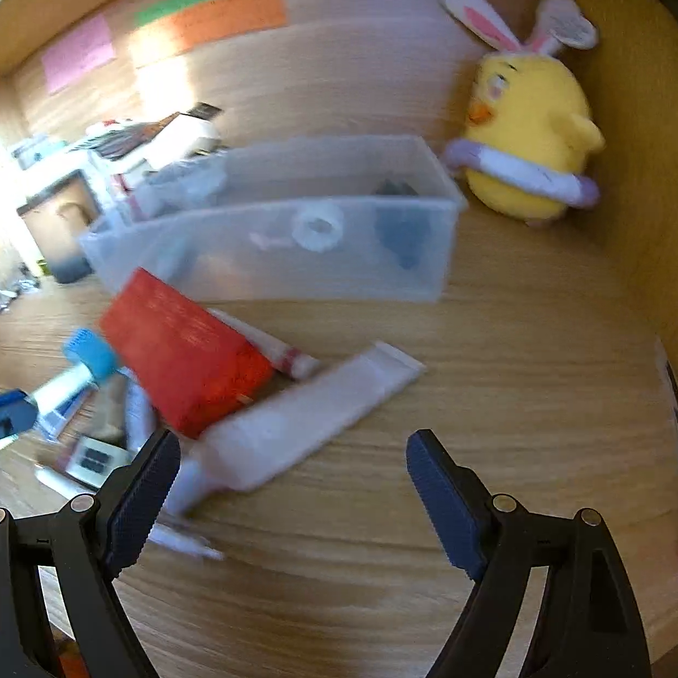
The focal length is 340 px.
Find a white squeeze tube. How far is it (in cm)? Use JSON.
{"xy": [247, 449], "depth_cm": 14.5}
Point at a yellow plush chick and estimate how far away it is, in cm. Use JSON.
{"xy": [529, 109], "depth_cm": 16.7}
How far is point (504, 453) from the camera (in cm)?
13.1
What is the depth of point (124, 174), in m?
0.330
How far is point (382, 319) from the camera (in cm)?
20.4
